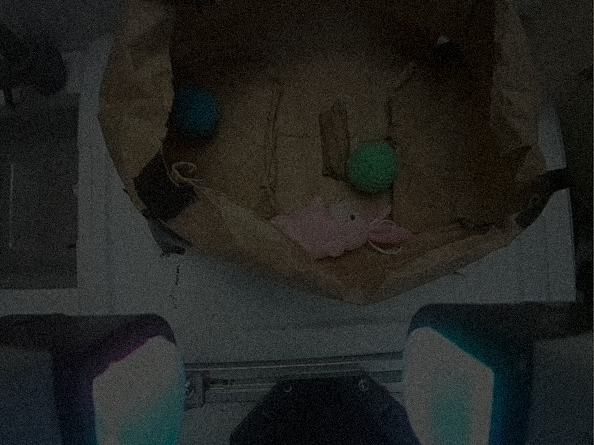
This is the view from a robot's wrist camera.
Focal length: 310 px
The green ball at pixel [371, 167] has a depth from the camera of 22.9 centimeters.
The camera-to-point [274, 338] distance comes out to 25.2 centimeters.
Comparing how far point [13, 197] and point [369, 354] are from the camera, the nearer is point [369, 354].
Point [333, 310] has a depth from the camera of 25.5 centimeters.
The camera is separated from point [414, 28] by 24.9 centimeters.
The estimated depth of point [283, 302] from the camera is 25.4 centimeters.
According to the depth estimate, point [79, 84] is 27.6 centimeters from the camera.
